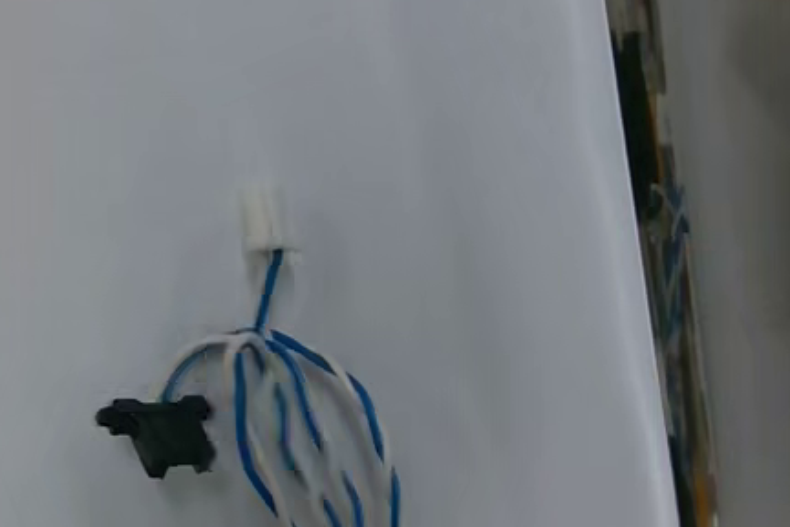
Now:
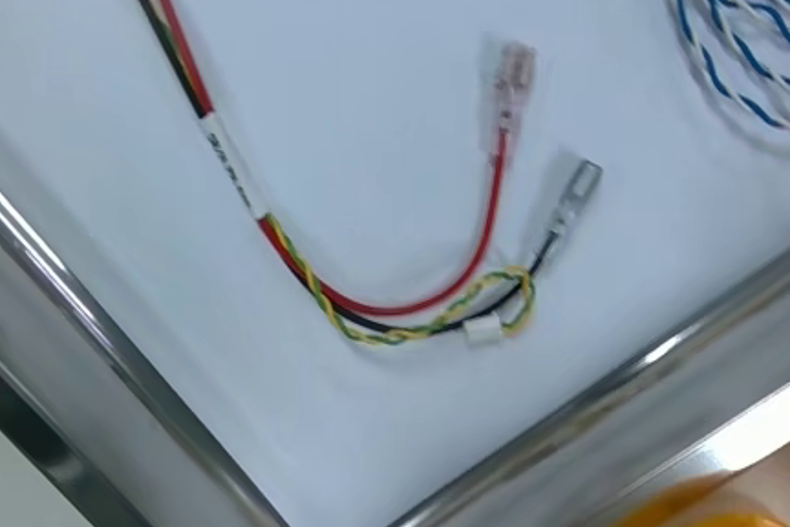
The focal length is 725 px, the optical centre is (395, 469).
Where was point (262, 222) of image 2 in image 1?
out of view
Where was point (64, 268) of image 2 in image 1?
out of view
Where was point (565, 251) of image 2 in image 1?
out of view
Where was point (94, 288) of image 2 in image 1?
out of view
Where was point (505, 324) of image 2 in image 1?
out of view
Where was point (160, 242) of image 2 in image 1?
out of view
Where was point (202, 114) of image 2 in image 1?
out of view
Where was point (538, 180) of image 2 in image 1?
out of view
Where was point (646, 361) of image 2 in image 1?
out of view
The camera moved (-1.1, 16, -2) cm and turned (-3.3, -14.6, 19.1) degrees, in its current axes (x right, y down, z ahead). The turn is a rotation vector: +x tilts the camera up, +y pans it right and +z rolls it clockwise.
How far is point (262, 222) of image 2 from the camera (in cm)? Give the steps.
Match in image 1: out of view, so can't triangulate
Estimated depth ≈ 16.6 cm
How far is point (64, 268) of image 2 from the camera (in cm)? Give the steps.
Match in image 1: out of view, so can't triangulate
Estimated depth ≈ 17.2 cm
